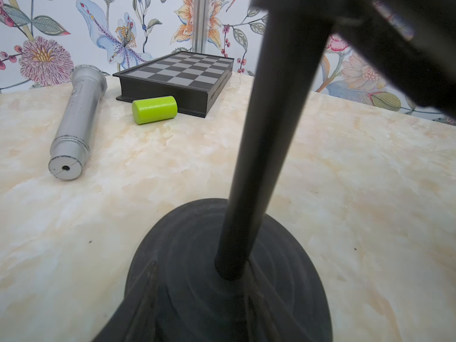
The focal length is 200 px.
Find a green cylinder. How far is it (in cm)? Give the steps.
Location: (154, 109)
Edge pixels: (132, 113), (176, 106)
Size in the image = sqrt((176 - 132)^2 + (113 - 106)^2) = 45 px
Actual size ≈ 6.1 cm
Depth = focal length * actual size / size in the image = 200 * 6.1 / 45 = 27.1 cm
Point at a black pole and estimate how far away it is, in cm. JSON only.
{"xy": [296, 34], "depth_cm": 4.1}
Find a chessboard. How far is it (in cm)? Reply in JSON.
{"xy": [190, 76], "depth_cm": 35.9}
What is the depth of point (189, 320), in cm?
8.4
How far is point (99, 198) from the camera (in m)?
0.17
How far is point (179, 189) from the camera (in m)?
0.18
